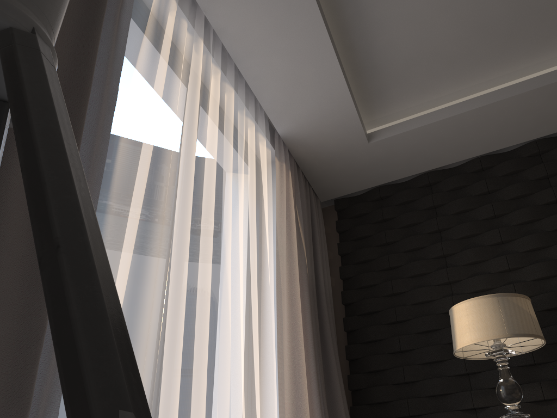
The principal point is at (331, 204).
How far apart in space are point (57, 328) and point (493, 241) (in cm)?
327

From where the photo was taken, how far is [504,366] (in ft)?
7.94

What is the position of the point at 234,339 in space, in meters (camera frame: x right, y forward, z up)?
(-0.42, 2.08, -0.59)

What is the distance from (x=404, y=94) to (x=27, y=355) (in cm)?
275

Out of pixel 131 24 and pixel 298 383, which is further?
pixel 298 383

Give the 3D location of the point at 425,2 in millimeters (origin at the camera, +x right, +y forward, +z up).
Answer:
(512, 2601, 1093)

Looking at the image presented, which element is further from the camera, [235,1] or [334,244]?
[334,244]

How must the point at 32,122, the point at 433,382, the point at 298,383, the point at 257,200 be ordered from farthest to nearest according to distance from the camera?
the point at 433,382 → the point at 257,200 → the point at 298,383 → the point at 32,122

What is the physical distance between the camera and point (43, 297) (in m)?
0.95

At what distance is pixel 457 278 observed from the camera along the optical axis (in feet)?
10.6

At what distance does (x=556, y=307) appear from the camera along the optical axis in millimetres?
2886

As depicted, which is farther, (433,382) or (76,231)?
(433,382)

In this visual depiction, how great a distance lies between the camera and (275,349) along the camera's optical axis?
2.79 meters

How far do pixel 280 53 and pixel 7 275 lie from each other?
6.53ft

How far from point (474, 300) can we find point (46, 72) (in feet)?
7.83

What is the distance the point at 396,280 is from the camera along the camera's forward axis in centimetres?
341

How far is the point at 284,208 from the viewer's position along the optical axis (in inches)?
117

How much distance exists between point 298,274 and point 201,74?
1.31 m

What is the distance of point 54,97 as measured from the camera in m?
0.30

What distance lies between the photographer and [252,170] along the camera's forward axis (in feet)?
8.68

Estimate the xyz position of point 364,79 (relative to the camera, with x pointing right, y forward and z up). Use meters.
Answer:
(0.22, 3.07, 0.80)

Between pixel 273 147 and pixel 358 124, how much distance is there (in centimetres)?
62

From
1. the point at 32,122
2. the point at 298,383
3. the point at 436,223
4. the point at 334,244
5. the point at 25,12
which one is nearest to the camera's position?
the point at 32,122
